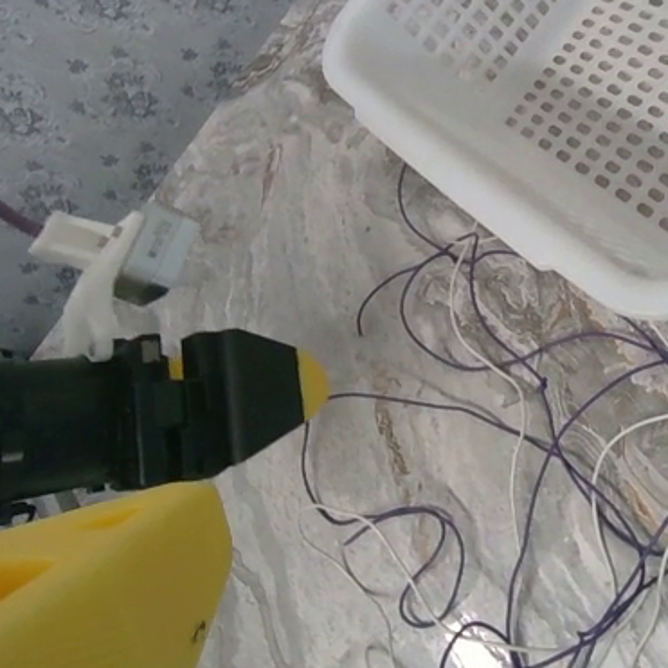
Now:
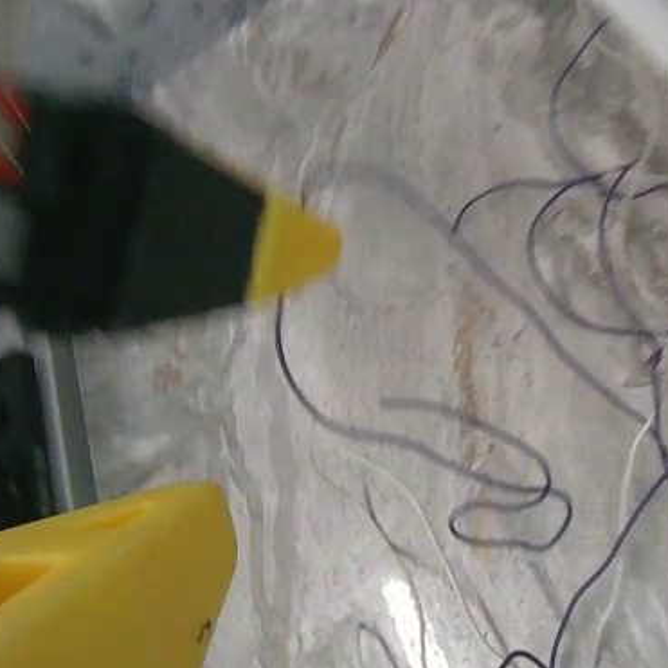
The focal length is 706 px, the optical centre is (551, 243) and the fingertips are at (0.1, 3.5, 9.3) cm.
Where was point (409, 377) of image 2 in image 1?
[348, 451]
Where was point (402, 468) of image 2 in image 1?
[360, 523]
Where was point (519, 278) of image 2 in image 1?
[410, 347]
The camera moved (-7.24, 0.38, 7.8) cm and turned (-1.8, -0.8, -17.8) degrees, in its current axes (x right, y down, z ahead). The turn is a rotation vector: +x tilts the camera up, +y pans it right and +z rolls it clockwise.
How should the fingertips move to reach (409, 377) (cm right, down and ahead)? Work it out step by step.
In image 1: (348, 451)
Lens distortion: small
Corrected for the turn = (348, 451) rotated by (1.8, 0.8, 17.8) degrees = (310, 357)
Parallax in x = 310 - 409 = -99 px
Pixels from centre = 310 - 551 = -241 px
Depth = (focal length * move right - pixels from centre * move ahead) / parallax = (706 * (-7.24) - (-241) * 7.8) / (-99) = (-5111.44 - (-1879.8)) / (-99) = -3231.64 / (-99) = 32.6 cm
Right of the camera = (x - centre x) * depth / focal length = (409 - 551) * 32.6 / 706 = -6.6 cm
Down from the camera = (y - centre y) * depth / focal length = (377 - 243) * 32.6 / 706 = 6.2 cm
Offset = (right, down, depth) - fingertips = (-6.6, 6.2, 32.6) - (0.1, 3.5, 9.3) = (-6.7, 2.7, 23.3) cm
Is that point where the fingertips would close? no
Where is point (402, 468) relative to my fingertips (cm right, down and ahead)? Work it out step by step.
In image 1: (360, 523)
Lens distortion: small
Corrected for the turn = (360, 523) rotated by (1.8, 0.8, 17.8) degrees = (300, 428)
Parallax in x = 300 - 402 = -102 px
Pixels from centre = 300 - 551 = -251 px
Depth = (focal length * move right - pixels from centre * move ahead) / parallax = (706 * (-7.24) - (-251) * 7.8) / (-102) = (-5111.44 - (-1957.8)) / (-102) = -3153.64 / (-102) = 30.9 cm
Right of the camera = (x - centre x) * depth / focal length = (402 - 551) * 30.9 / 706 = -6.5 cm
Down from the camera = (y - centre y) * depth / focal length = (468 - 243) * 30.9 / 706 = 9.8 cm
Offset = (right, down, depth) - fingertips = (-6.5, 9.8, 30.9) - (0.1, 3.5, 9.3) = (-6.6, 6.3, 21.6) cm
Is that point where the fingertips would close? no
